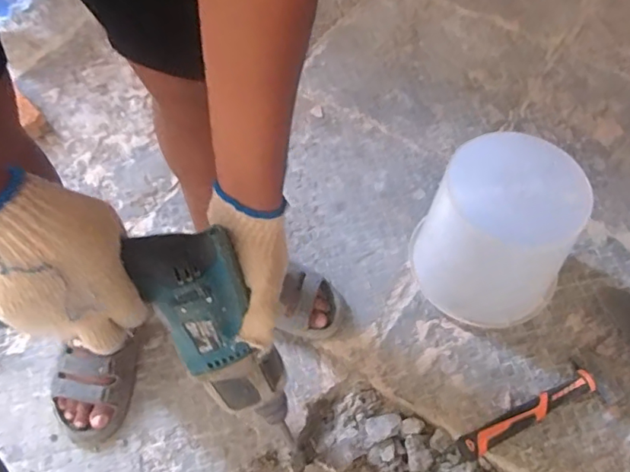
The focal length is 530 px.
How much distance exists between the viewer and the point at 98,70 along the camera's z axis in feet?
4.298

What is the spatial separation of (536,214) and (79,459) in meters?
0.767

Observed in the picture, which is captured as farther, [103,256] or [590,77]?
[590,77]

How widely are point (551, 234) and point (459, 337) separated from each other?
0.252 m

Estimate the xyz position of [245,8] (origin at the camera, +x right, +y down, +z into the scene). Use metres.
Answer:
(-0.048, -0.157, 0.377)

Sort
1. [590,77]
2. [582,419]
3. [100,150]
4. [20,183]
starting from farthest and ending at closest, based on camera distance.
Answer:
[590,77], [100,150], [582,419], [20,183]

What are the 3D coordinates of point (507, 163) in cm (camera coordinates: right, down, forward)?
(29.4, -11.1, 79.2)

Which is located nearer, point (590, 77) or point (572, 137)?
point (572, 137)

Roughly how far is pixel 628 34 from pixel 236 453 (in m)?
1.446

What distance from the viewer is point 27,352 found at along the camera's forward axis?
89.7 centimetres

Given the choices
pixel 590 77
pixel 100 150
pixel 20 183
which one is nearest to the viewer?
pixel 20 183

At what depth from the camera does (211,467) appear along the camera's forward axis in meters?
0.792

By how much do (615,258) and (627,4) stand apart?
0.906m

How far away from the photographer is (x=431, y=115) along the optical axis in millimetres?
1185

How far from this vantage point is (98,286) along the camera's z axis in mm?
396

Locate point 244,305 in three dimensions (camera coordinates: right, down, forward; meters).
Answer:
(-0.064, 0.065, 0.489)

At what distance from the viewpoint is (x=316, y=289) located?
2.964ft

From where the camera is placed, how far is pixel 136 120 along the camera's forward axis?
1.201m

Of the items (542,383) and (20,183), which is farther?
(542,383)

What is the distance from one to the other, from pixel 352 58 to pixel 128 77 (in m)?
0.531

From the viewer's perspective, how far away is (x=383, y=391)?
85.1 centimetres

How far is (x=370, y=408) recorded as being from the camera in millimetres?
853

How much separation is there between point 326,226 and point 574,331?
0.484m
